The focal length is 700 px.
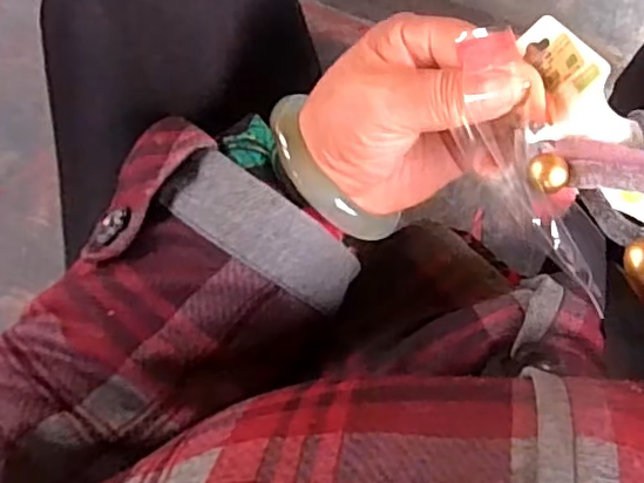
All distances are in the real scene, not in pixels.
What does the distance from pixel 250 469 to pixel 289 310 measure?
0.322 ft

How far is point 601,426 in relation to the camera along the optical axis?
7.99 inches

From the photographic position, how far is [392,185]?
1.005ft

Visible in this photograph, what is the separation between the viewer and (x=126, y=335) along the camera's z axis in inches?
11.68

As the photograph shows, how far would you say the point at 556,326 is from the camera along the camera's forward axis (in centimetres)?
27.9

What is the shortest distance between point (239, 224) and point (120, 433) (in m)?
0.086

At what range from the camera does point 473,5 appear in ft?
1.895

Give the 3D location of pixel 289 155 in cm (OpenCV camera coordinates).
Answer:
(-1.1, -3.6, 29.4)

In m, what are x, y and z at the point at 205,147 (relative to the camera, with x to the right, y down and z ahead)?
(-0.044, -0.040, 0.298)

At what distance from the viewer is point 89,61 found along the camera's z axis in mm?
338

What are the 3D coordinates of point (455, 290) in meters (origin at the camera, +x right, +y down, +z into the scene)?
(0.070, 0.024, 0.358)

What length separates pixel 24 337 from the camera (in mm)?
314

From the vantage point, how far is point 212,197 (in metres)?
0.292

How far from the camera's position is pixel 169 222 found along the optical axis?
0.303m
